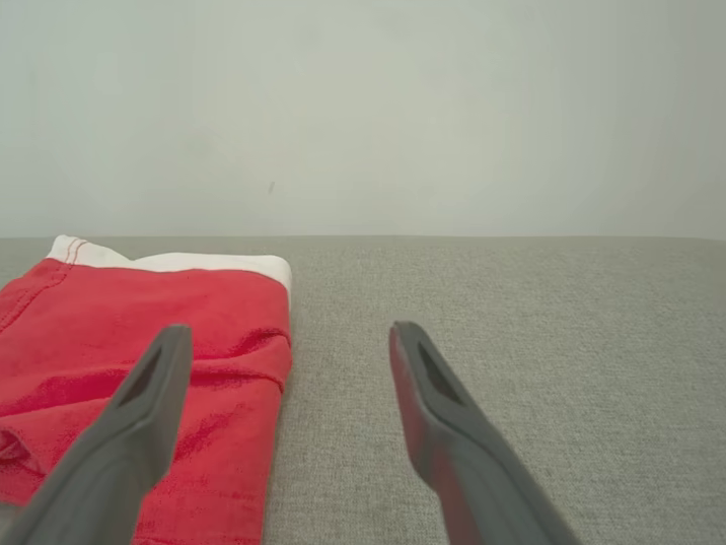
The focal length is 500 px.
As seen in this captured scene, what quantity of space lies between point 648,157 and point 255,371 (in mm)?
538

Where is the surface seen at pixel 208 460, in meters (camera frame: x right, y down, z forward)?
(-0.058, 0.071, 0.176)

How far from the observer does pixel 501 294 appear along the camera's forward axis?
0.343m

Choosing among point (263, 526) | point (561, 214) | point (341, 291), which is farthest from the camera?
point (561, 214)

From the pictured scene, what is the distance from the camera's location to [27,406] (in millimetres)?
177

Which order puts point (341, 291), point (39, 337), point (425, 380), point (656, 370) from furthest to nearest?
point (341, 291)
point (656, 370)
point (39, 337)
point (425, 380)

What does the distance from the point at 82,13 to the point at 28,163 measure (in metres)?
0.192

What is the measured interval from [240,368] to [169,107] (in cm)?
45.0

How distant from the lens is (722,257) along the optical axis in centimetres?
42.0

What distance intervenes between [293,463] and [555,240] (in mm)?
334

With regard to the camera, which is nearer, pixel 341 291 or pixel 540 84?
pixel 341 291

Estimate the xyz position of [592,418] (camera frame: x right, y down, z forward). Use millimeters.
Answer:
(108, 69, 239)

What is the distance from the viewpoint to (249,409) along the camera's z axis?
0.644 ft

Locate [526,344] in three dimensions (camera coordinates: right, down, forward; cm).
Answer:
(9.3, 4.1, 29.0)

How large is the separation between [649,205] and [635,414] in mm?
431

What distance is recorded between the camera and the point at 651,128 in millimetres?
568

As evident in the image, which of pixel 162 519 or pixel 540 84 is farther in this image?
pixel 540 84

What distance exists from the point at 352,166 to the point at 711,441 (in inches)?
17.41

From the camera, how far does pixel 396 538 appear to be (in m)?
0.179

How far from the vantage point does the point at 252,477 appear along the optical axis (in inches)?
7.02

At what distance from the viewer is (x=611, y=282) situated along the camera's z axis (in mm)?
367

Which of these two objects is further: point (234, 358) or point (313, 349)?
point (313, 349)

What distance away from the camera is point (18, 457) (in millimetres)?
163
